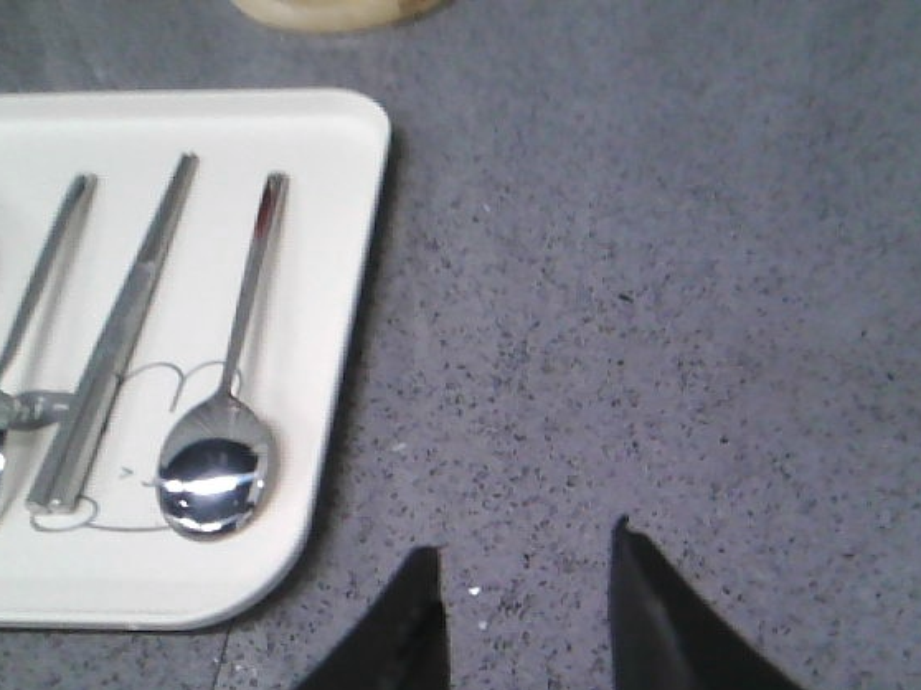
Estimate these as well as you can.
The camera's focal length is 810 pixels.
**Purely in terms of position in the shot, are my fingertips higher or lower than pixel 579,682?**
Higher

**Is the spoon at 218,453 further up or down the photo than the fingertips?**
Up

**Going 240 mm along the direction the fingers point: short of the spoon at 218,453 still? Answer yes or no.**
No

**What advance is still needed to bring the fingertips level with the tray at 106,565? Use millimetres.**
About 121 mm

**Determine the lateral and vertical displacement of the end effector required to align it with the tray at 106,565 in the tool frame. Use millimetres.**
Left 131 mm / down 75 mm

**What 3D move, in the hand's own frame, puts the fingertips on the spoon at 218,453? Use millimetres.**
Left 100 mm / down 46 mm / forward 142 mm

